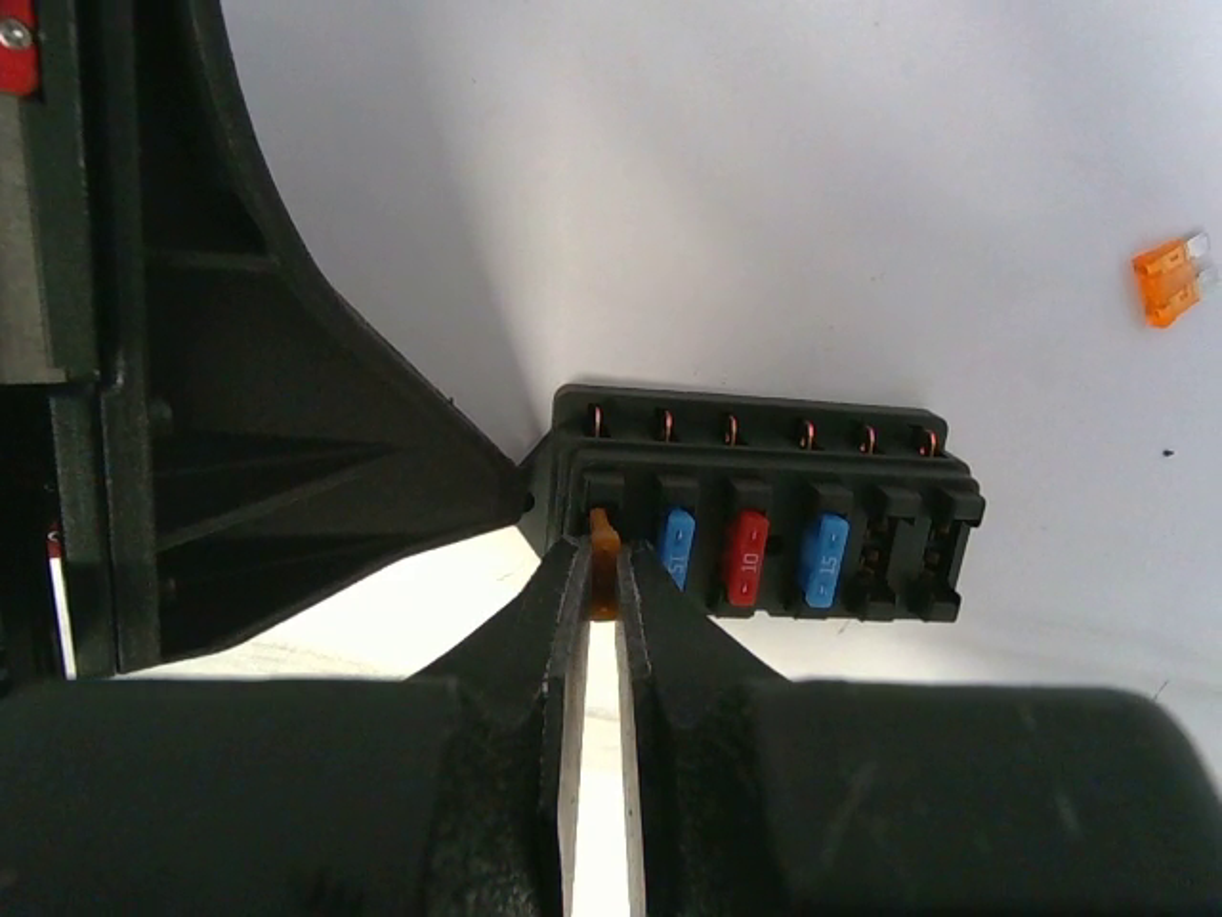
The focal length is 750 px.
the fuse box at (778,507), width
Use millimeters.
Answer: 47
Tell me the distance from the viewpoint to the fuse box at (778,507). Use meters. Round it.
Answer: 0.16
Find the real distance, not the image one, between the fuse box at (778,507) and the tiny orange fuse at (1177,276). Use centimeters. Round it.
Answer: 12
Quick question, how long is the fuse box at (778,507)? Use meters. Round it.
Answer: 0.10
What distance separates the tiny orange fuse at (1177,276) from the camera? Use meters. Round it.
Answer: 0.18
